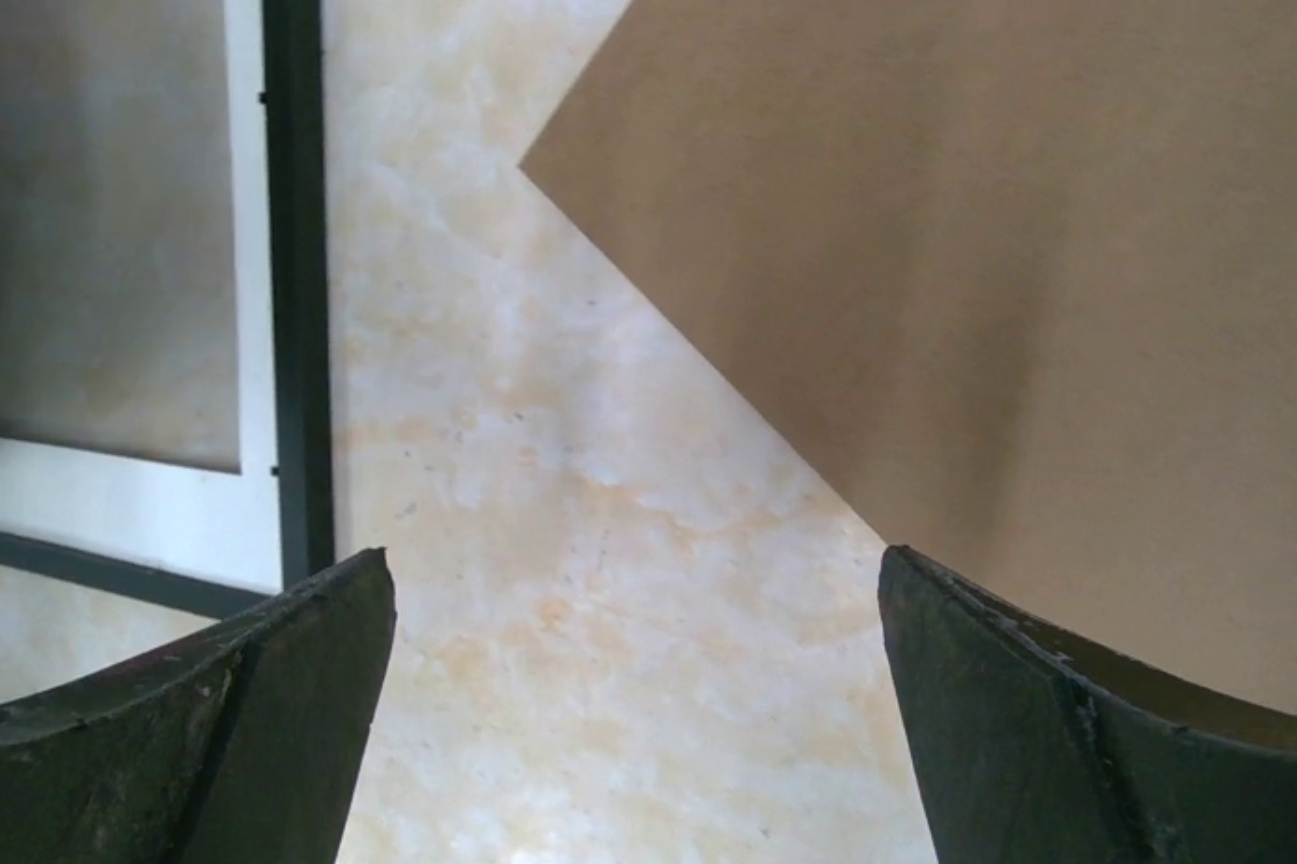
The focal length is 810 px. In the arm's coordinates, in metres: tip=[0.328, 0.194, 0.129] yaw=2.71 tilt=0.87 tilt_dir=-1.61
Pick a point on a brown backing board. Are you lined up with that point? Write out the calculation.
Brown backing board: pixel (1032, 234)
Going straight down, the gripper lands at: (791, 493)
Offset right in the picture: about 0.066 m
Offset up in the picture: about 0.074 m
Picture right, in the arm's axes = (cos(yaw), sin(yaw)) = (cos(2.71), sin(2.71)) = (-0.908, 0.418)
Picture up, in the arm's axes = (-sin(yaw), cos(yaw)) = (-0.418, -0.908)
Move = offset right * picture right + offset up * picture up = 0.066 * (-0.908, 0.418) + 0.074 * (-0.418, -0.908) = (-0.091, -0.040) m
Goal = tip + move = (0.328, 0.194) + (-0.091, -0.040) = (0.237, 0.154) m
Distance to move = sqrt((-0.091)^2 + (-0.040)^2) = 0.099 m
Lined up (within 0.02 m)? 0.099 >= 0.02, so no
